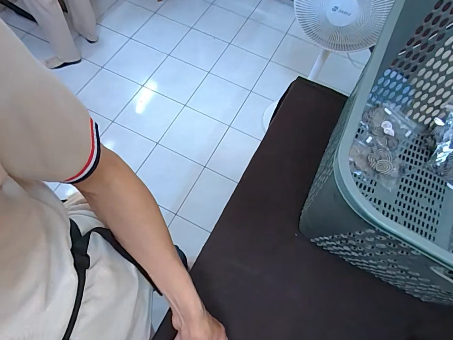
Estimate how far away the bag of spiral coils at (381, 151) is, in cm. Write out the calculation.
Endpoints: (391, 105), (365, 181)
Real size ≈ 21.0 cm
Size in the image = √((391 - 365)² + (181 - 105)²) = 80 px
Focal length ≈ 280 px
Depth = focal length · real size / size in the image = 280 · 21.0 / 80 = 73.5 cm
